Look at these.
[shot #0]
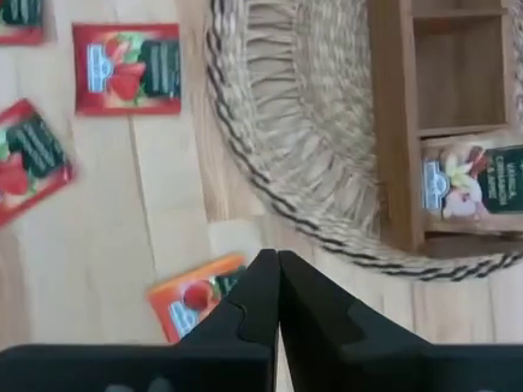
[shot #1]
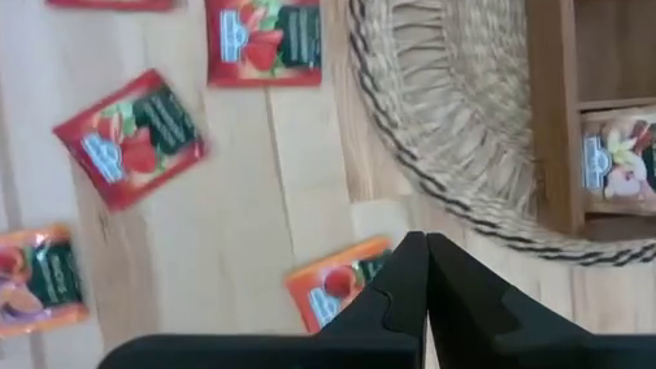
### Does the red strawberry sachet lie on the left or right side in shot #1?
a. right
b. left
b

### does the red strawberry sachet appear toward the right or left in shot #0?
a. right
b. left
b

